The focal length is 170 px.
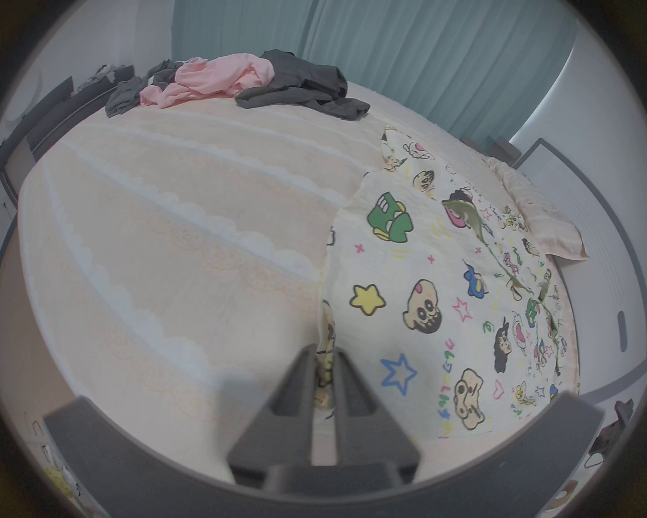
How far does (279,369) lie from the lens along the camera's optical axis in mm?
75

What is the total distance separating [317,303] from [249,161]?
0.470 feet

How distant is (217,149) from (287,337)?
0.188 m

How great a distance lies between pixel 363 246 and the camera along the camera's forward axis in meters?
0.125

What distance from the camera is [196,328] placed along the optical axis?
7.4 cm

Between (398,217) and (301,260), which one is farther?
(398,217)

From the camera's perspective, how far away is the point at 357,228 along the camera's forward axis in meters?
0.132

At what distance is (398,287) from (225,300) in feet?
0.356

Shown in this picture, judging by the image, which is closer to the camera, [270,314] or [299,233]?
[270,314]

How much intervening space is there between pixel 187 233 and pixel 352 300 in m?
0.114

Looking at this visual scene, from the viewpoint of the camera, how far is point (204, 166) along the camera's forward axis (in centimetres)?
13.0

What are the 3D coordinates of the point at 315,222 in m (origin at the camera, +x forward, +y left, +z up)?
(0.128, 0.006, 0.027)

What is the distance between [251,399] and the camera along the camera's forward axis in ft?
0.215

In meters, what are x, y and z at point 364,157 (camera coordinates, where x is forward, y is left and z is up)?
(0.198, -0.052, 0.127)

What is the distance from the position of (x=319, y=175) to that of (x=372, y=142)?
0.497 feet

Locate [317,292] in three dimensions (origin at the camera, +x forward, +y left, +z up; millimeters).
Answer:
(100, 3, -19)

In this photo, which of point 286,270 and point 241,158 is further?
point 241,158

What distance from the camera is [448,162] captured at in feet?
1.134

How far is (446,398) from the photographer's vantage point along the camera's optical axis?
82mm

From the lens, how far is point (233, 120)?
0.609ft

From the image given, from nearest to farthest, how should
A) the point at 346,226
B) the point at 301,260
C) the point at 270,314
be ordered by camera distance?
the point at 270,314 < the point at 301,260 < the point at 346,226

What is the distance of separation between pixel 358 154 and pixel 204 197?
0.183 m

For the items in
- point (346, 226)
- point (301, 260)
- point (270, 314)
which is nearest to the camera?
point (270, 314)
